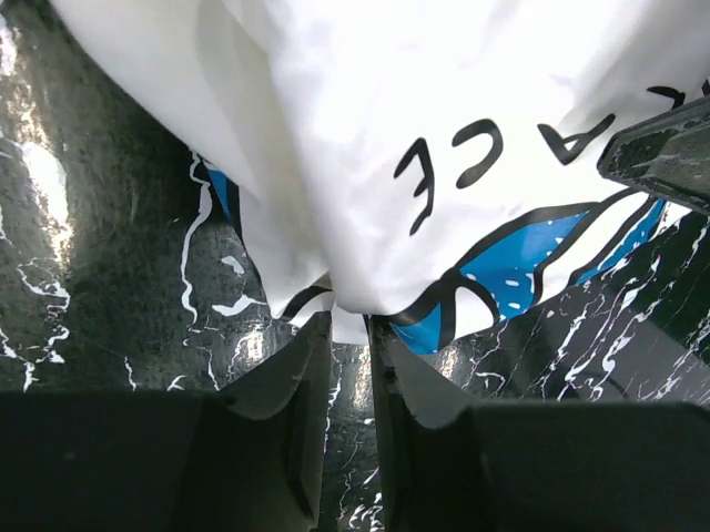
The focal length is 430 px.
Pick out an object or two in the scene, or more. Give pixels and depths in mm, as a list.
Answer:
- dark block (666, 150): 124 mm
- white t-shirt (444, 111): 131 mm
- dark lettering (496, 142): 143 mm

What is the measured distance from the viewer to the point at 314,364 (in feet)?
0.321

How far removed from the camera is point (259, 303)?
0.598 ft

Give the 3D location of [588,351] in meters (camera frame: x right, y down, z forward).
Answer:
(0.183, 0.065, 0.339)

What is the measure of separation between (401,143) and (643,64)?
0.083m

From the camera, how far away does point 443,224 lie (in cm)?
14.5

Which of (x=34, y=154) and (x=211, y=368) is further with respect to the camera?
(x=211, y=368)

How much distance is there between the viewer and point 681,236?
11.53 inches

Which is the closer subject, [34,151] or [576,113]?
[34,151]

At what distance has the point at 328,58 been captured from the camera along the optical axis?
0.103 meters

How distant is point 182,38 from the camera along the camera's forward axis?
101mm

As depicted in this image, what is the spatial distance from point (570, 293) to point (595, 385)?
0.523 feet

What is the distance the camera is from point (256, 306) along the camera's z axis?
183 millimetres

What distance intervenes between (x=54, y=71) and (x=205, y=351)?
0.115 metres

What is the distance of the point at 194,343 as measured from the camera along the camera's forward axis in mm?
180

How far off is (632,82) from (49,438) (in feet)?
0.557

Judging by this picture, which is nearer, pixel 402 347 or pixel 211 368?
pixel 402 347

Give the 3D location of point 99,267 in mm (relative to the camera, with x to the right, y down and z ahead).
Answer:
(-88, -1, 146)
